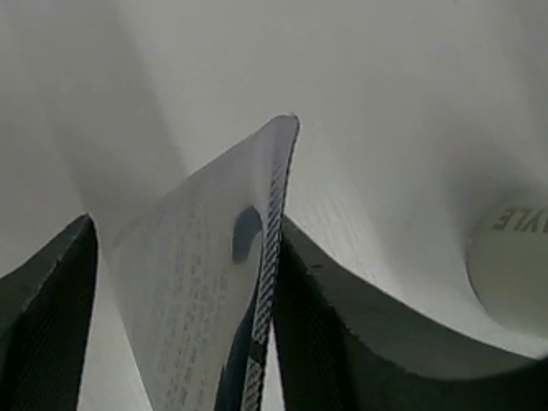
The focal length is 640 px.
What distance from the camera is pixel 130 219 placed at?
28.7 cm

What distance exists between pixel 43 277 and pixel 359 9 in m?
0.253

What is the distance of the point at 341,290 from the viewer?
103 mm

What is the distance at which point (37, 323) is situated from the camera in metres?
0.087

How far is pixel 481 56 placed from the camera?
13.04 inches

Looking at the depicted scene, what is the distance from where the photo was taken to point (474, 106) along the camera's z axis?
0.330 m

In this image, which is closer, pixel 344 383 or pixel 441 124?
pixel 344 383

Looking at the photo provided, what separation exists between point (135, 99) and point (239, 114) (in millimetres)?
49

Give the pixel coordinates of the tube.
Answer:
(196, 296)

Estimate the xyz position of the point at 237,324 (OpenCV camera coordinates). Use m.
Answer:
(-0.007, 0.021, 0.116)

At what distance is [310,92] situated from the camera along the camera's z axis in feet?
1.014

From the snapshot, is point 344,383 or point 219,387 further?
point 219,387

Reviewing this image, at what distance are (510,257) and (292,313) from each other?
0.204 m

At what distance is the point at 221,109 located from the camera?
298mm

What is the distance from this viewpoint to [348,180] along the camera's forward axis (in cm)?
31.3

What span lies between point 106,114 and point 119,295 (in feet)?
0.268

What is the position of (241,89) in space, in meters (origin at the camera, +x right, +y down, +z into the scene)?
(-0.016, -0.055, 0.301)

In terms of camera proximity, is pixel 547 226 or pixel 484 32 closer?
pixel 547 226
